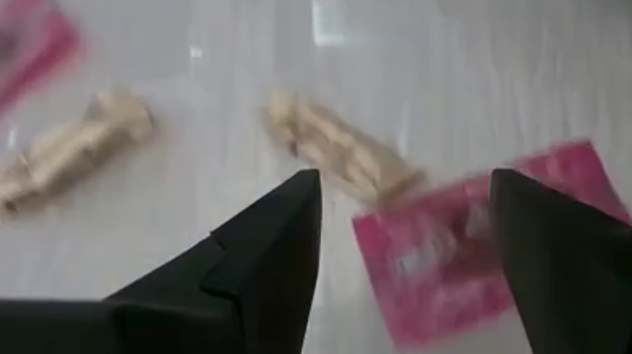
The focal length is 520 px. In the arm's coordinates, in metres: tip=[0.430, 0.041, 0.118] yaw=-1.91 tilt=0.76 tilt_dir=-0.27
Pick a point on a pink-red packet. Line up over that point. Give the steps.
Pink-red packet: at (433, 265)
Spot straight below the gripper: (409, 266)
Error right in the picture ≈ 0.009 m
Error up in the picture ≈ 0.000 m
Picture right, in the arm's axes = (cos(yaw), sin(yaw)) = (cos(-1.91), sin(-1.91)) = (-0.333, -0.943)
Picture up, in the arm's axes = (-sin(yaw), cos(yaw)) = (0.943, -0.333)
Move = error right × picture right + error up × picture up = 0.009 × (-0.333, -0.943) + 0.000 × (0.943, -0.333) = (-0.003, -0.008) m
New position = tip + move = (0.430, 0.041) + (-0.003, -0.008) = (0.427, 0.033) m
Length of the move = √((-0.003)² + (-0.008)²) = 0.009 m
Lined up before the move (within 0.02 m)? 0.009 < 0.02, so yes
